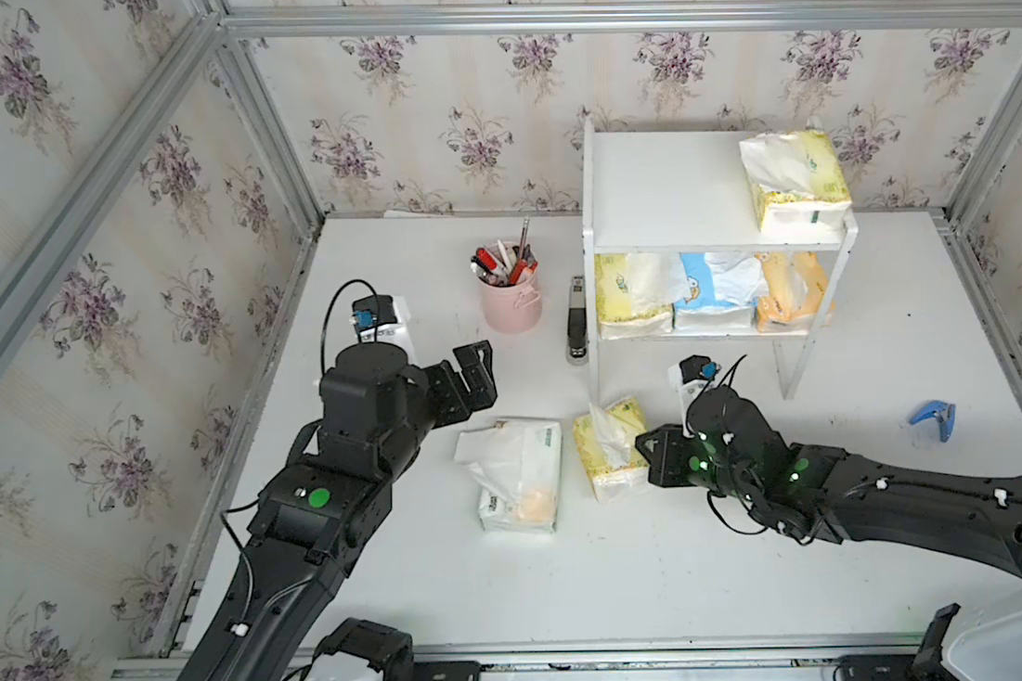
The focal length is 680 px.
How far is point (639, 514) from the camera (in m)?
0.877
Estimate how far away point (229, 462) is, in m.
0.975
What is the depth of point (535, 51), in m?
1.032
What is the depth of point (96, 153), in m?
0.739
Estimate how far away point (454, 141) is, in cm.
114.9
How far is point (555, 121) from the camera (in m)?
1.115
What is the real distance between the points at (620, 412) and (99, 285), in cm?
62.3
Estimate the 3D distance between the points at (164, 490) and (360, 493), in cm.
52.1
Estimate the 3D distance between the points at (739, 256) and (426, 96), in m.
0.577
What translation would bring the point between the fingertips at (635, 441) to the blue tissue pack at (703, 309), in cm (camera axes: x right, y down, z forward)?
8.3, -16.5, -1.2
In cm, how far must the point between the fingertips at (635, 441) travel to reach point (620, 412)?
5.0
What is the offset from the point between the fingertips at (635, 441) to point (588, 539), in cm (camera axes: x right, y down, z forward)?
-5.8, 12.8, 1.3
